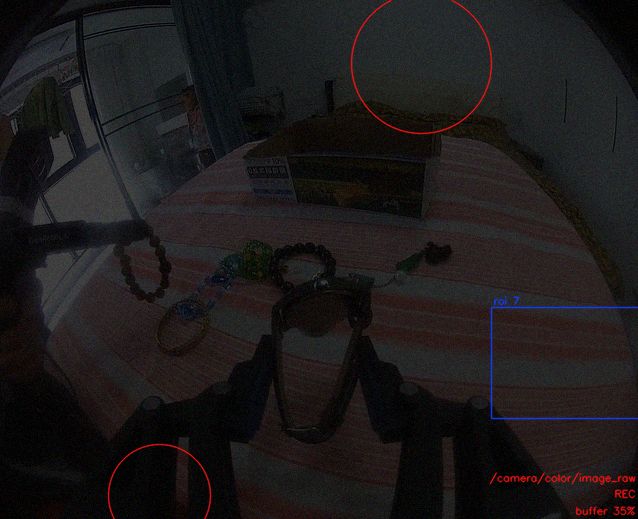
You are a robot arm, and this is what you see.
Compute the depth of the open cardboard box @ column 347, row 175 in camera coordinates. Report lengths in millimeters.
298 mm
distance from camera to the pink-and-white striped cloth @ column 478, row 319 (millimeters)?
183 mm
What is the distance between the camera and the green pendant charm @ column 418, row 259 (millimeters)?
242 mm
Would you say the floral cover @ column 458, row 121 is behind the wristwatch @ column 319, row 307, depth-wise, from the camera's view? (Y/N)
Y
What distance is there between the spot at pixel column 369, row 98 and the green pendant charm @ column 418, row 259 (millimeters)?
2276 mm
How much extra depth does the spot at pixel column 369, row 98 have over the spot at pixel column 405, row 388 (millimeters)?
1713 mm
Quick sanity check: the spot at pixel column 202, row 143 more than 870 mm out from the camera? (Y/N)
Y
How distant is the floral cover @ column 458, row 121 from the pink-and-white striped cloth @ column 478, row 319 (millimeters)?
2279 mm
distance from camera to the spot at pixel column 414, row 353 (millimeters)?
176 mm
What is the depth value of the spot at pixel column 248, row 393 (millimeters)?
72 mm
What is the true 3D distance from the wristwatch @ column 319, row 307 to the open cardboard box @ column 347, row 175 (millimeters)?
240 mm
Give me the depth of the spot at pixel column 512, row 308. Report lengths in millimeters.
181 mm
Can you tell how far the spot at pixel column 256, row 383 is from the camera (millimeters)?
77 mm
